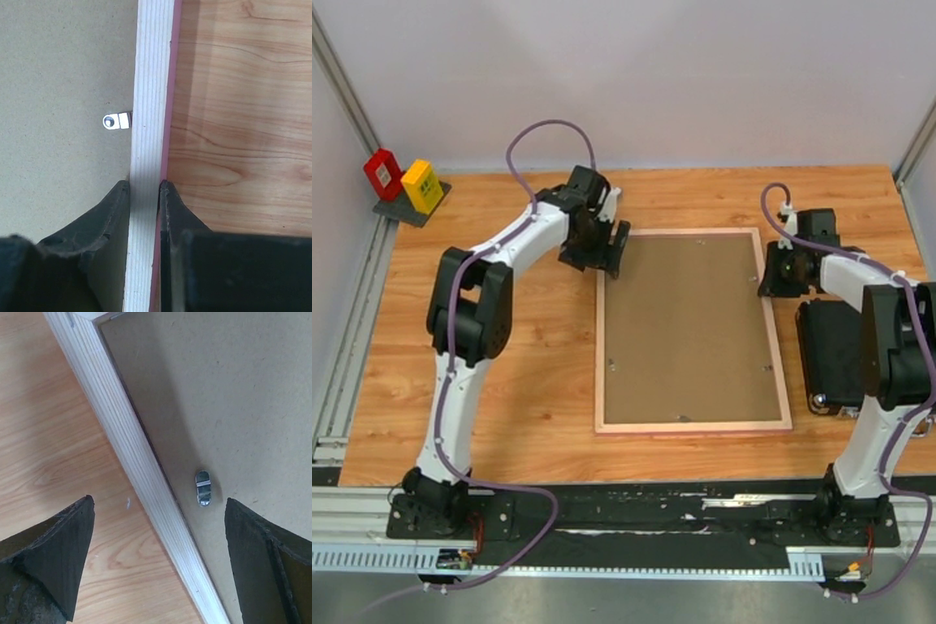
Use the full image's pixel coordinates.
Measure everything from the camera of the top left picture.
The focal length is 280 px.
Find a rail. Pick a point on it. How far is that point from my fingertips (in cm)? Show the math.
Where the fingertips would meet: pixel (141, 188), depth ≈ 14.9 cm
Rail: pixel (151, 84), depth ≈ 13.4 cm
Ahead = object depth - fingertip depth = 13.4 - 14.9 = -1.5 cm
Right of the fingertips ≈ 0.6 cm
Down from the fingertips ≈ -5.1 cm
Distance = √(ahead² + right² + down²) = √((-1.5)² + 0.6² + (-5.1)²) = 5.3 cm
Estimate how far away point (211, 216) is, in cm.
15.6
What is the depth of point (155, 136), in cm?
14.0
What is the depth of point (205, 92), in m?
0.138
